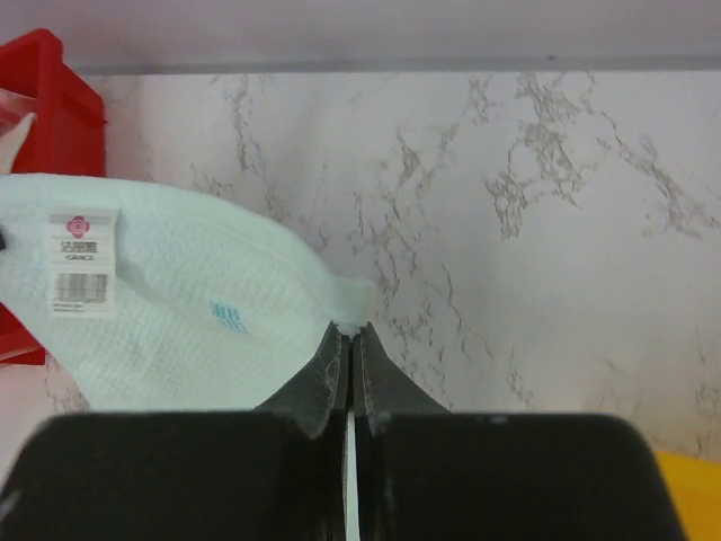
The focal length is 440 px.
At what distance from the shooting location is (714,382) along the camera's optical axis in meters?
0.255

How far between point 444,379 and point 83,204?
0.229 m

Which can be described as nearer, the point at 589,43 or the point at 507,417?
the point at 507,417

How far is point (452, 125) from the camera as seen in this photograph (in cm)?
34.5

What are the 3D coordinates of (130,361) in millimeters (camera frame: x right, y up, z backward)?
(-100, -39, -191)

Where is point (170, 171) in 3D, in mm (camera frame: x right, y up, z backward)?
(-174, 93, -407)

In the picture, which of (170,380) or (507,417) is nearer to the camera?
(507,417)

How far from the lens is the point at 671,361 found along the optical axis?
263 mm

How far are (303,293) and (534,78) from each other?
0.948 feet

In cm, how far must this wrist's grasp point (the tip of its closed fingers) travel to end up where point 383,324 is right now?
16.9

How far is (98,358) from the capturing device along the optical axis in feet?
0.633

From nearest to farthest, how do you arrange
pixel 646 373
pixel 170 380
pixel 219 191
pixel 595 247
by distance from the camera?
1. pixel 170 380
2. pixel 646 373
3. pixel 595 247
4. pixel 219 191

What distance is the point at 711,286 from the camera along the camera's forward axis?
0.883ft

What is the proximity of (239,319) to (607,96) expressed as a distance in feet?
1.018

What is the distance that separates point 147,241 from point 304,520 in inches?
6.07

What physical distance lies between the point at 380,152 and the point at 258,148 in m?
0.111

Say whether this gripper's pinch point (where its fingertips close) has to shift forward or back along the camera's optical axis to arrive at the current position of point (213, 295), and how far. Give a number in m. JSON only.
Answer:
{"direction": "forward", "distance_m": 0.025}

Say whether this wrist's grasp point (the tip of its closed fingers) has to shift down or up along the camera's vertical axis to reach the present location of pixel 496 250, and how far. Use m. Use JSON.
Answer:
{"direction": "up", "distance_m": 0.035}

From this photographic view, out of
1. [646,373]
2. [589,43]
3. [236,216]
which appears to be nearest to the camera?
[236,216]

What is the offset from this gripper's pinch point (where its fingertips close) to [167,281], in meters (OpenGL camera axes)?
(-0.076, 0.017, -0.029)

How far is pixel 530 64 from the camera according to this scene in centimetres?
34.4

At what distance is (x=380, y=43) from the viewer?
0.366 metres

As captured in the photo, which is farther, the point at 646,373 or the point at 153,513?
the point at 646,373

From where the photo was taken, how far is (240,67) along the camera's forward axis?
42.2cm

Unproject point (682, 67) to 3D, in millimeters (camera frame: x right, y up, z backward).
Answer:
(232, 147, -313)

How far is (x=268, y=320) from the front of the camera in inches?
6.53
